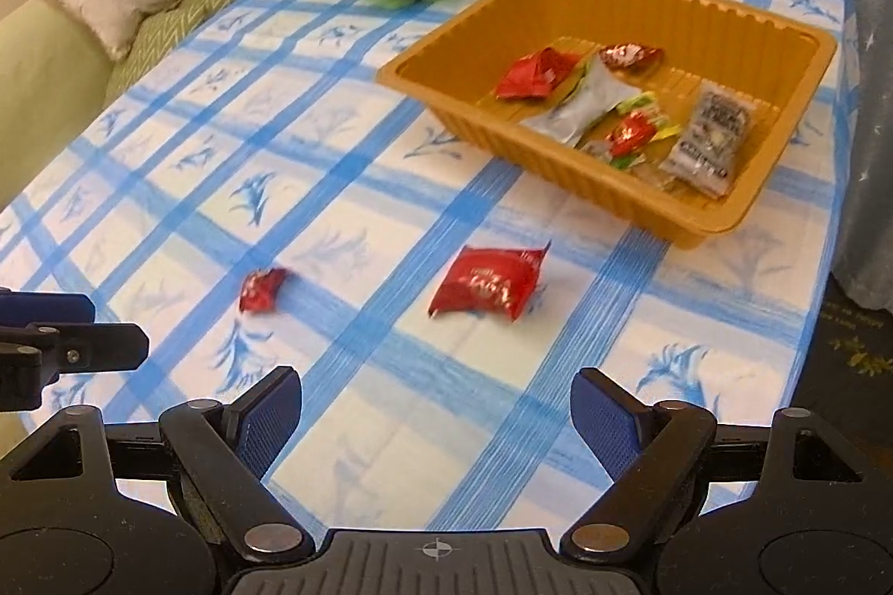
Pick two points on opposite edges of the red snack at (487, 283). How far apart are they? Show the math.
True size ≈ 3.4 cm
Edges: (486, 310), (490, 248)
Size in pixels = √((490 - 486)² + (310 - 248)²) = 62 px
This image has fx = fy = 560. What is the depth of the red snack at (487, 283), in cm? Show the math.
Depth = focal length · true size / size in pixels = 560 · 3.4 / 62 = 30.7 cm
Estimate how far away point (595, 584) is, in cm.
5.0
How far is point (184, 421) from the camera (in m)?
0.085
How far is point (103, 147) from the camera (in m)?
0.599
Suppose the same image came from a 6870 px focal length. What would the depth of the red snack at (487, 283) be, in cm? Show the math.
Depth = focal length · true size / size in pixels = 6870 · 3.4 / 62 = 376.7 cm
